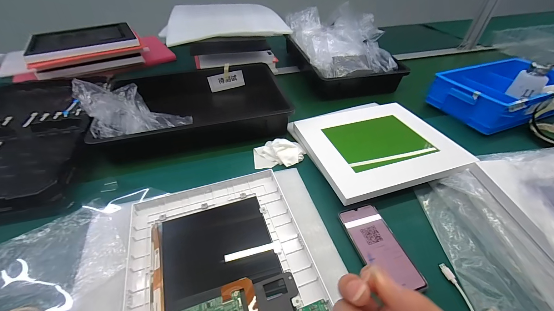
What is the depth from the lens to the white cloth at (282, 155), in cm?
53.1
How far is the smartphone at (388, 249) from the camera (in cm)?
38.8
